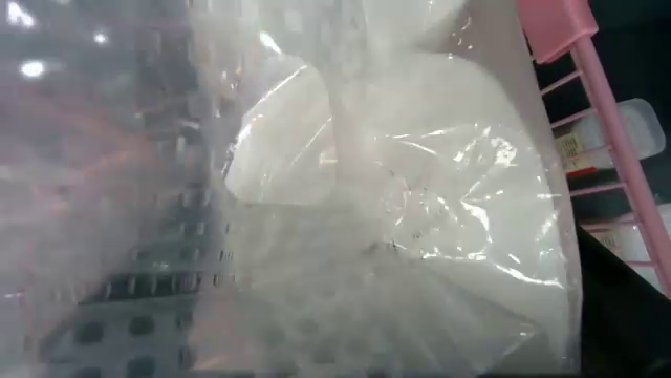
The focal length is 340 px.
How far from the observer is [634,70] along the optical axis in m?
0.465

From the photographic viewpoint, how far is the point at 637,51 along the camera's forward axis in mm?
470

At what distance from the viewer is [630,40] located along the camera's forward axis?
1.545 feet

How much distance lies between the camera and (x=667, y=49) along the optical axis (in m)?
0.484
